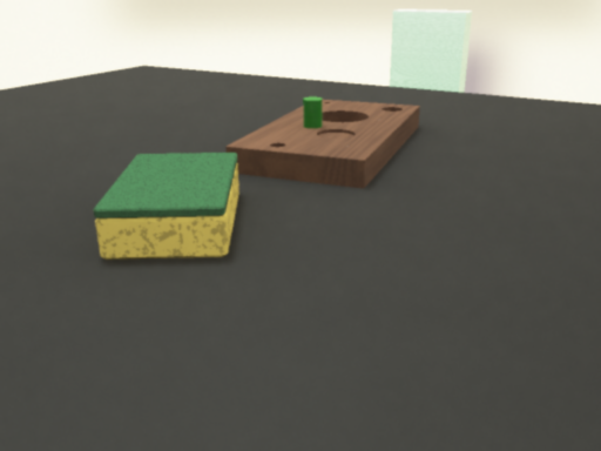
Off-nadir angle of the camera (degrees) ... 67
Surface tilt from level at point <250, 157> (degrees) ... 90
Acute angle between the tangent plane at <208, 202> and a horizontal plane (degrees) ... 2
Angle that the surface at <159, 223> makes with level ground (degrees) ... 84
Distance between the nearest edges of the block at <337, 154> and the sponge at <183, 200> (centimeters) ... 4.3
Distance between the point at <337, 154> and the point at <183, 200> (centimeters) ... 15.8
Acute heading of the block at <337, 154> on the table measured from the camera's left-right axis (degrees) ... 69
